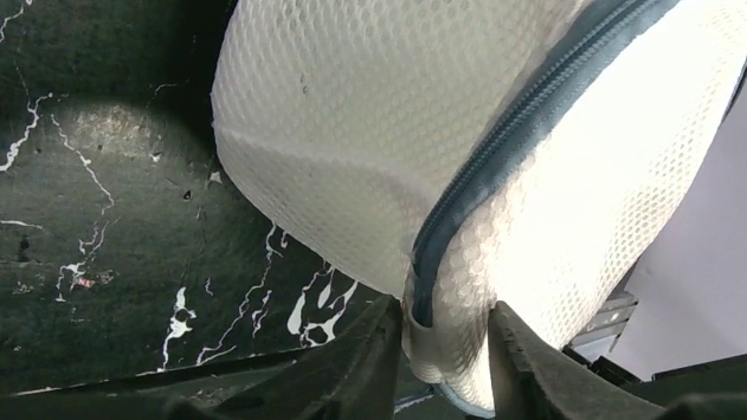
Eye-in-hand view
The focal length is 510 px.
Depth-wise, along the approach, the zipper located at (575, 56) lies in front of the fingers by 0.8cm.
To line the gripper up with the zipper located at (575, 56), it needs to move 2.6cm right.
